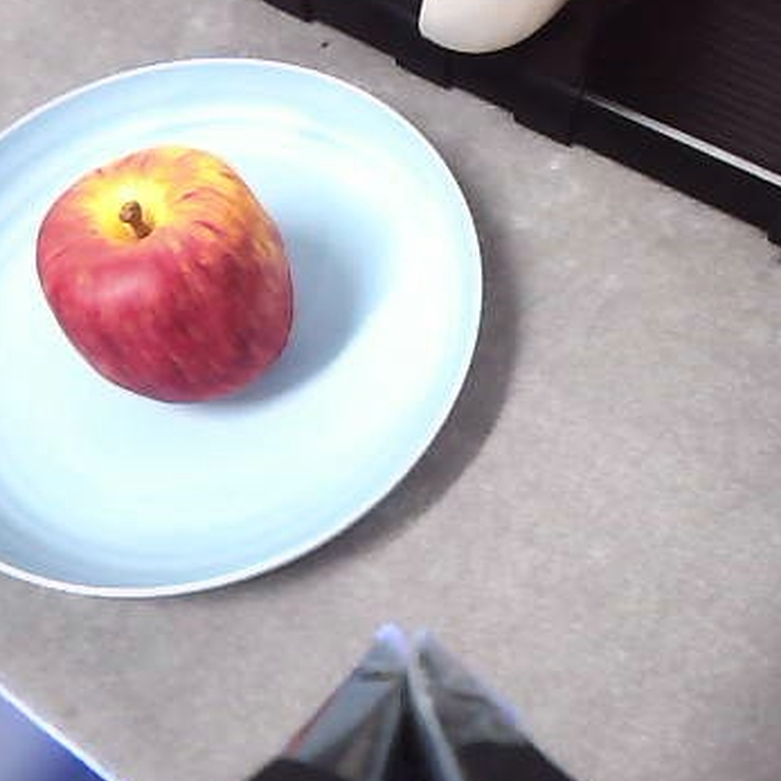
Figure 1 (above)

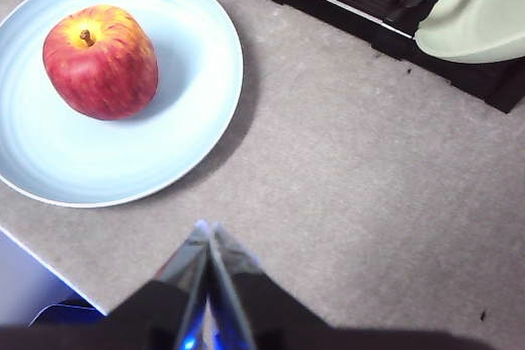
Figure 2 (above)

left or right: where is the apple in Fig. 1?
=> left
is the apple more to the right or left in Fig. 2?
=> left
